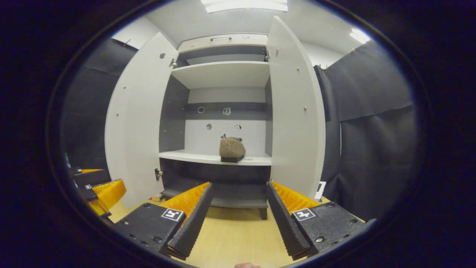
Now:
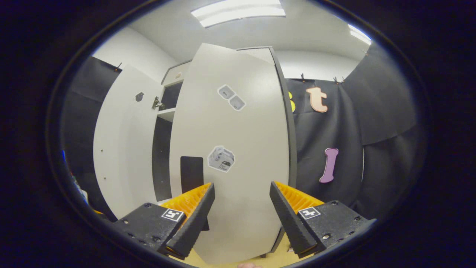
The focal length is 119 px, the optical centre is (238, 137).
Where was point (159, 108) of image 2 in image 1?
[173, 67]
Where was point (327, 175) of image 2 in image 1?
hidden
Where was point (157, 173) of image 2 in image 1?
[163, 121]
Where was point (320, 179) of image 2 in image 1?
hidden
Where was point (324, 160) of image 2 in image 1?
hidden
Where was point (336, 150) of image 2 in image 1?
hidden
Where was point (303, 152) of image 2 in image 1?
hidden
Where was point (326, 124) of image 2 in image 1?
hidden
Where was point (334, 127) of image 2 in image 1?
hidden
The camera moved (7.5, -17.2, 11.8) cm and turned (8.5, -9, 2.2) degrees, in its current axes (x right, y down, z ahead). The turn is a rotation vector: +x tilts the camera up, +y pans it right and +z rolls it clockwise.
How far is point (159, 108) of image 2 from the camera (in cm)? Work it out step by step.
Same point in image 1: (173, 67)
Lens distortion: too large to triangulate
Depth ≈ 41.7 cm
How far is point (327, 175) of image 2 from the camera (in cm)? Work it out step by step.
Same point in image 1: hidden, so can't triangulate
Depth ≈ 62.5 cm
